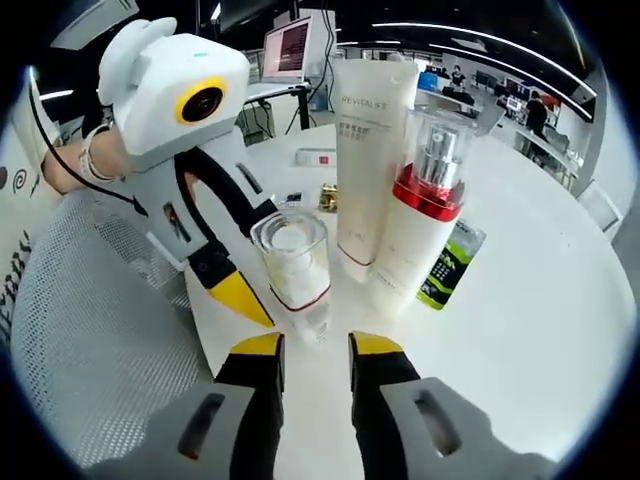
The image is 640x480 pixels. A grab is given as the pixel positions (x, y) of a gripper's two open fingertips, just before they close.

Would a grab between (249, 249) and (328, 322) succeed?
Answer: Yes

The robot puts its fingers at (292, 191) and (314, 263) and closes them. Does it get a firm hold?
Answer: No

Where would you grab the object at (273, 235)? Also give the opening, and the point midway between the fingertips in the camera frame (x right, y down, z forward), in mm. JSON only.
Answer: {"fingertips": [[245, 283], [347, 260]], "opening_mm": 56, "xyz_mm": [-11, 17, 110]}

